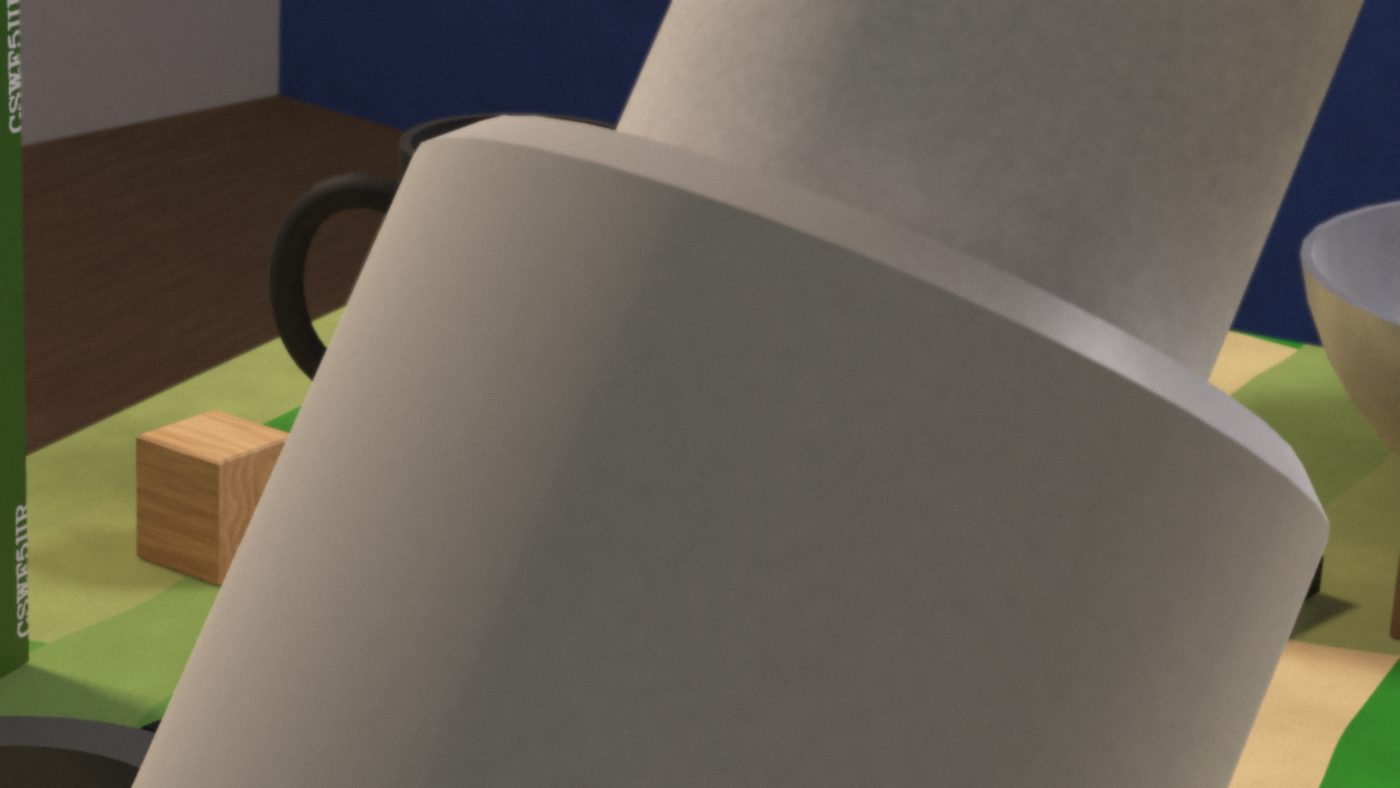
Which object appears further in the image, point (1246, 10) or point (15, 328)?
point (15, 328)

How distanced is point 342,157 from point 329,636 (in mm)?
4530

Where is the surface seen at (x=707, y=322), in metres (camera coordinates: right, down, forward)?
(0.000, -0.004, 0.201)

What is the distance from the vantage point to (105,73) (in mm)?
4756

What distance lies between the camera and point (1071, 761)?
20.4cm

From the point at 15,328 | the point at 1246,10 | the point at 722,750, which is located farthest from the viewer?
the point at 15,328

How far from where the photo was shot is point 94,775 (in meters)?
0.743

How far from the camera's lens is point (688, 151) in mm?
208

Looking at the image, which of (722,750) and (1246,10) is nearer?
(722,750)

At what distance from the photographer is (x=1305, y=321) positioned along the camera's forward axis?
392.9cm

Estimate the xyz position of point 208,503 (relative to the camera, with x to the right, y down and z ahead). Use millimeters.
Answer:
(-126, 28, 890)

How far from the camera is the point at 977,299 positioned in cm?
20.1

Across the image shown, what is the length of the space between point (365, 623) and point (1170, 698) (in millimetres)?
49

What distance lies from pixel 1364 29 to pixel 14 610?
3128 millimetres

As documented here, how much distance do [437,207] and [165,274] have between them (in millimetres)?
3991

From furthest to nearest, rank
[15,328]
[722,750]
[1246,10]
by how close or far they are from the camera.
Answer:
1. [15,328]
2. [1246,10]
3. [722,750]

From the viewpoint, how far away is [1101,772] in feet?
0.676

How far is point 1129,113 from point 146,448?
0.705 meters

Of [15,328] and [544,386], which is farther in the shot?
[15,328]

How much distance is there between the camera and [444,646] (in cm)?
20.2

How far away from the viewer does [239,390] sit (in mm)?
1043

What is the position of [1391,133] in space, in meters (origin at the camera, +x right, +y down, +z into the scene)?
(0.758, -0.286, 3.803)

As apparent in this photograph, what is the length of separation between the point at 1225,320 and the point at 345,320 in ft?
0.190
